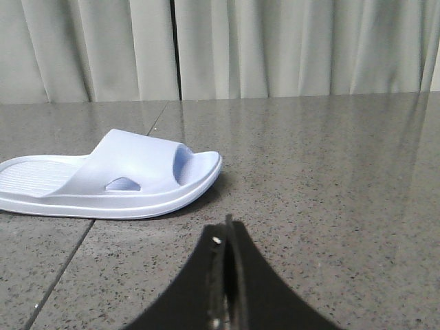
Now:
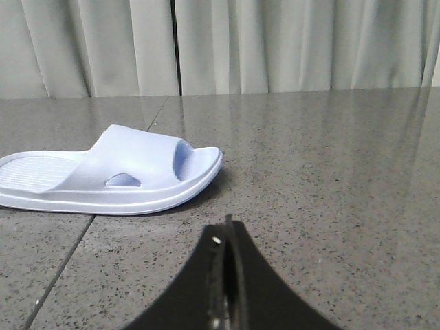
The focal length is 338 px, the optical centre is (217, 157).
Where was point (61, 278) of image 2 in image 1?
[61, 282]
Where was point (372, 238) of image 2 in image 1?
[371, 242]
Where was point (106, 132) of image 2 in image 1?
[107, 136]
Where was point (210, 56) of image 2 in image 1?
[210, 60]
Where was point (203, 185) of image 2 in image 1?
[203, 189]
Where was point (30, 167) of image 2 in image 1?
[30, 171]
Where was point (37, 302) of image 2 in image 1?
[36, 305]
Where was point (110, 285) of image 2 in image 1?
[109, 289]
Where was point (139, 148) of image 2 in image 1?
[139, 152]
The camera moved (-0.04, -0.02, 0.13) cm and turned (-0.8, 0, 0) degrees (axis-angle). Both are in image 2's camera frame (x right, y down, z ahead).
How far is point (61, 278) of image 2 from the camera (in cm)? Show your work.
In image 1: (61, 282)
Lens distortion: small
With the camera's turn undone = (61, 282) rotated by (0.8, 0, 0) degrees = (62, 277)
Shift in x = 62 - 61 = 1 px, too small to triangulate
Depth ~ 24.0 cm
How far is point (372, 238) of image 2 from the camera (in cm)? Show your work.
In image 1: (371, 242)
Lens distortion: small
With the camera's turn undone = (371, 242) rotated by (0.8, 0, 0) degrees = (370, 237)
Shift in x = 370 - 372 = -2 px, too small to triangulate
Depth ~ 26.7 cm
